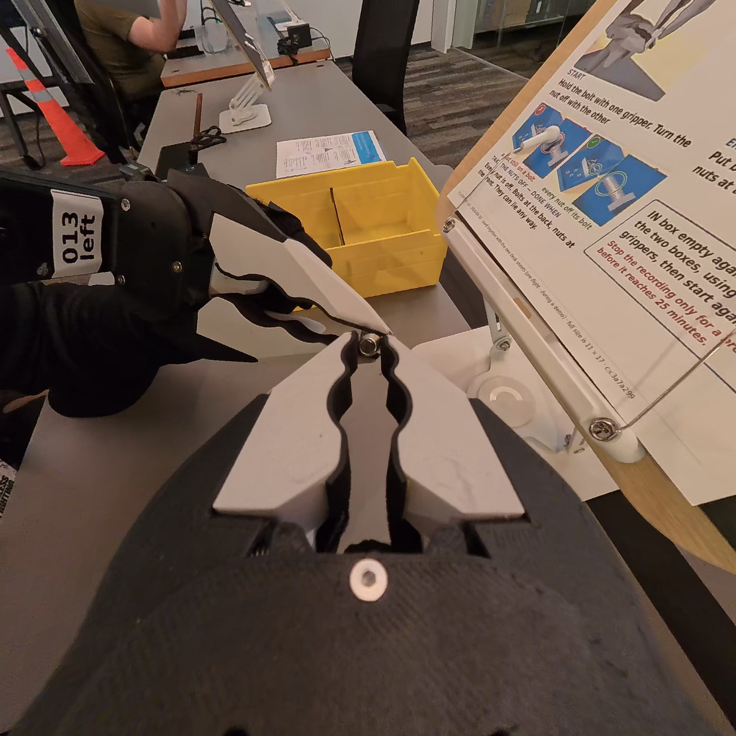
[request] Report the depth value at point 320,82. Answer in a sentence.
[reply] I'd say 122 cm.
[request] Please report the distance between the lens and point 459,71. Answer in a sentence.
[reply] Its depth is about 338 cm.
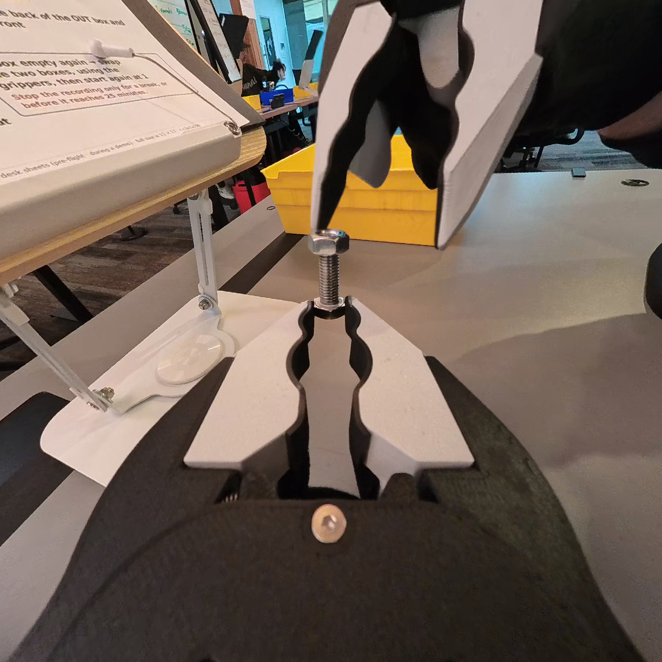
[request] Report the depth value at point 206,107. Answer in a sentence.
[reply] I'd say 22 cm.
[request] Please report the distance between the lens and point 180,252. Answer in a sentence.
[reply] Its depth is about 222 cm.
